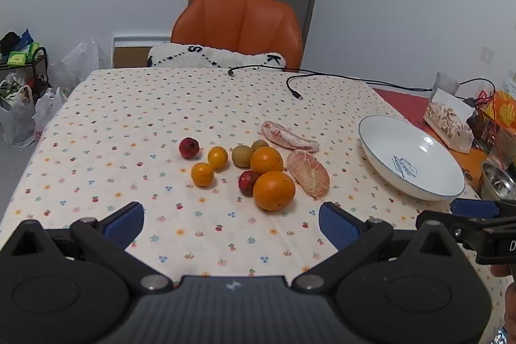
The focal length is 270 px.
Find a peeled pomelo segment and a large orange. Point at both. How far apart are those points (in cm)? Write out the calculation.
Peeled pomelo segment: pixel (306, 169), depth ≈ 31.1 cm
Large orange: pixel (274, 188), depth ≈ 25.1 cm
Offset in the image plane ≈ 5.0 cm
Depth offset = 31.1 - 25.1 = 6.0 cm
Distance = √(offset in the image plane² + depth offset²) = √(5.0² + 6.0²) = 7.8 cm
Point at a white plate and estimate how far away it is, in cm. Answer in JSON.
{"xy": [405, 154], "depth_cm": 38.6}
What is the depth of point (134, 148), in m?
0.320
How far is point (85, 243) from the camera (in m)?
0.074
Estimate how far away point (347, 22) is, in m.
1.369
